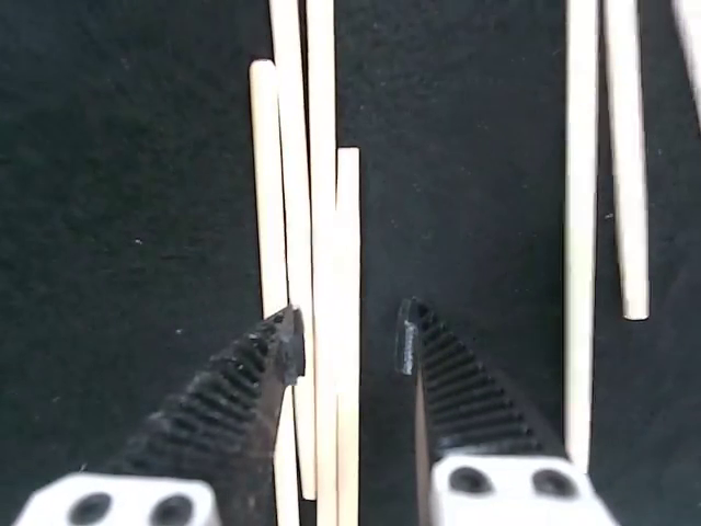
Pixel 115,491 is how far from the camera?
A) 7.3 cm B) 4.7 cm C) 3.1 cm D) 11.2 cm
A
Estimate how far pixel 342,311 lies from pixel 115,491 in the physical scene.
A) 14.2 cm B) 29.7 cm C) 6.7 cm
C
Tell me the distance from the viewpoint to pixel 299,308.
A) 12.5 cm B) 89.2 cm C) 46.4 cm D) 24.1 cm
A
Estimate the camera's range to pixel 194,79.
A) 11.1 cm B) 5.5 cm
A
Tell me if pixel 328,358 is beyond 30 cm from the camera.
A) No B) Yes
A
